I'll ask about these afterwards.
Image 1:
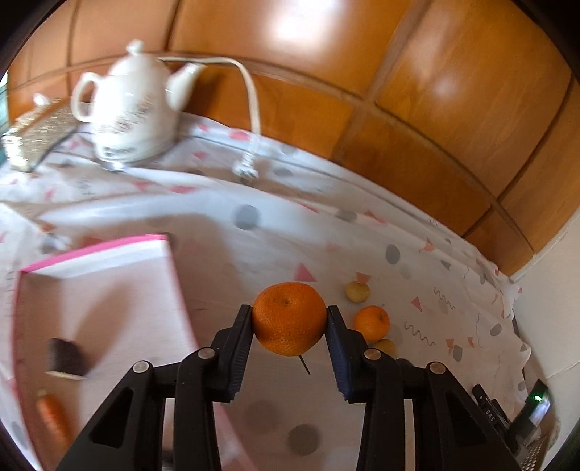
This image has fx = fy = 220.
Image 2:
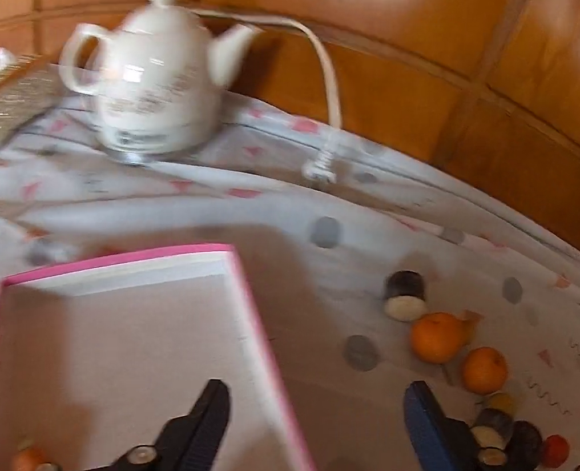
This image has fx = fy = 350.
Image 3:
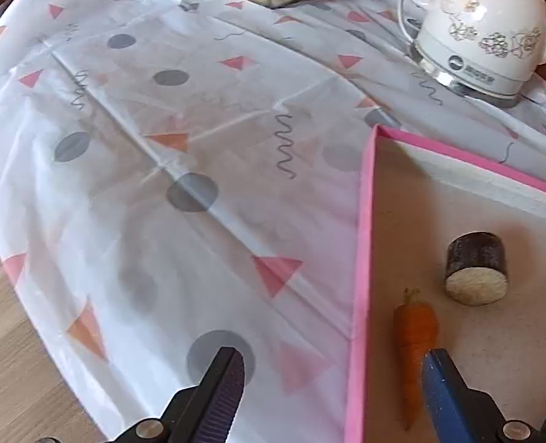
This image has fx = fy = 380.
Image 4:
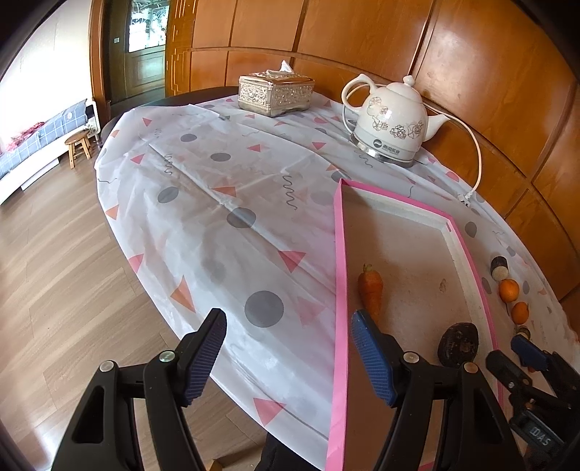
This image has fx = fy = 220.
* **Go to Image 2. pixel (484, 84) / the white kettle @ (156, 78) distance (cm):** 37
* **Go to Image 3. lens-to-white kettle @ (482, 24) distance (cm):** 32
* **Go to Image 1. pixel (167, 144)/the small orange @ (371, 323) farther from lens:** pixel (167, 144)
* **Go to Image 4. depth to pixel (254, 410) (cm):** 14
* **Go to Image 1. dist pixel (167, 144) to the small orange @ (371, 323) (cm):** 38
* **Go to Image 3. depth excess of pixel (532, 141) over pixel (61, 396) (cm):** 15
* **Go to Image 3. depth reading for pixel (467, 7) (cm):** 32
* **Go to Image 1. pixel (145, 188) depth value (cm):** 22
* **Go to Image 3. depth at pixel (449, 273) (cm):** 18
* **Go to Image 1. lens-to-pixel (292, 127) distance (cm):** 35
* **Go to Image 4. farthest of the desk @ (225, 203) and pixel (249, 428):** pixel (249, 428)
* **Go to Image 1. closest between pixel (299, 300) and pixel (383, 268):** pixel (299, 300)
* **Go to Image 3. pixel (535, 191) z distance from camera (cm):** 24
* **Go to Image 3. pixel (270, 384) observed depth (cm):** 16
